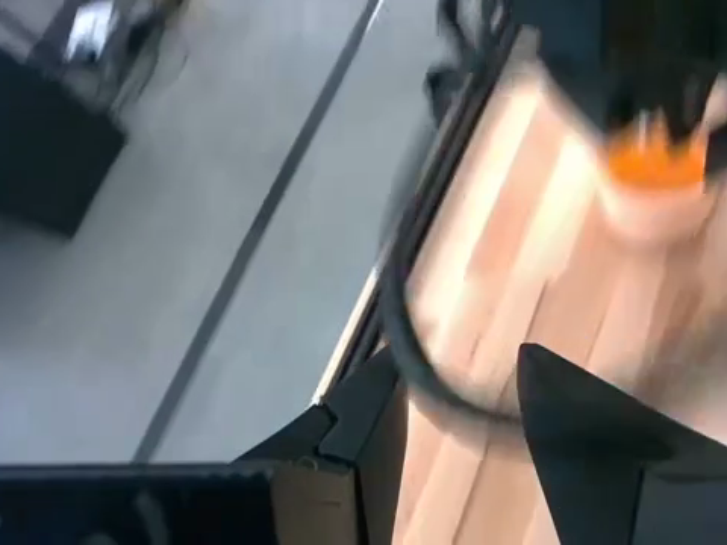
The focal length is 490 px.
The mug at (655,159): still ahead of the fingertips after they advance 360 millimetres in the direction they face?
No

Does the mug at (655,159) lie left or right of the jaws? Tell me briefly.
Going by the photo, right.

